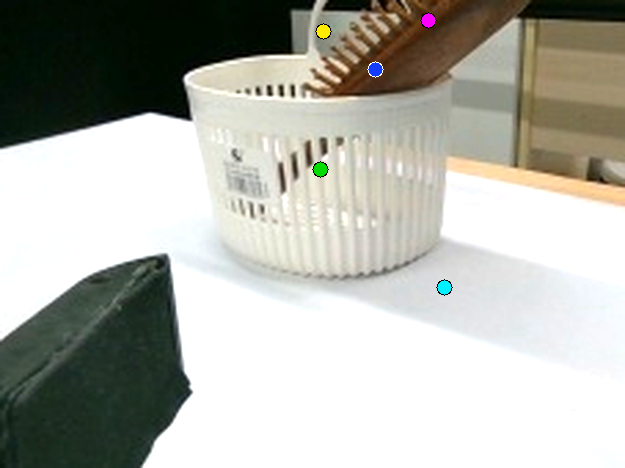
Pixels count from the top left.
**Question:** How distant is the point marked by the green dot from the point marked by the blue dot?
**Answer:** Close to 5.7 centimeters.

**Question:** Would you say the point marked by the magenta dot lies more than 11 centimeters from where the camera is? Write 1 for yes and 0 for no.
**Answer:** 1

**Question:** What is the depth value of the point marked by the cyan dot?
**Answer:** 31.3 centimeters from the camera.

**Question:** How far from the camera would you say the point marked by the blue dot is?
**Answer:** About 27.6 centimeters.

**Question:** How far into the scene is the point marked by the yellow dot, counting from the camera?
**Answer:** Around 174.0 centimeters.

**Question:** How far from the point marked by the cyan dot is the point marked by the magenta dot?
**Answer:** It comes to 13.6 centimeters.

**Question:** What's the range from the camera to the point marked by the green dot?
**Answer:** The camera is 30.4 centimeters from the point marked by the green dot.

